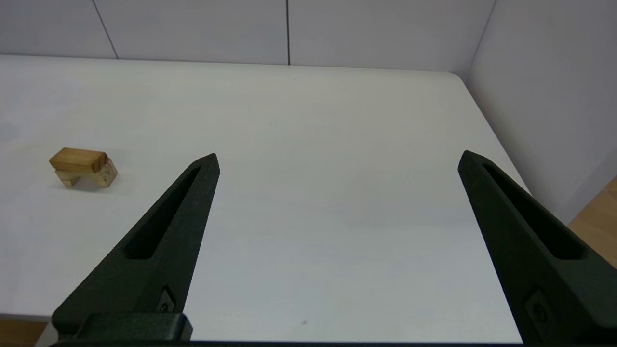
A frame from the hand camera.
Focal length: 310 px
How far would I have to move to get from the spot at (x=459, y=57) to the spot at (x=314, y=269) in a straight line, in cm? Leave out the unit. Answer: 56.9
How far does the camera sit from the spot at (x=273, y=305), in cm? Leave out the unit. Answer: 31.4
what's the real distance the spot at (x=232, y=20) to the spot at (x=369, y=171)
Give it in cm. Leave out the unit. Answer: 43.0
Estimate the distance between the camera and the spot at (x=204, y=24). Give it in cm. Leave out the unit. Answer: 63.7
For this image, determine the depth of the spot at (x=451, y=28). Give it in cm. Leave out the unit. Answer: 61.9
Distance of the spot at (x=232, y=20) from the lens, in cm? Leave out the unit. Answer: 63.0
whats closer to the camera the spot at (x=314, y=269) or the spot at (x=369, y=171) Answer: spot at (x=314, y=269)
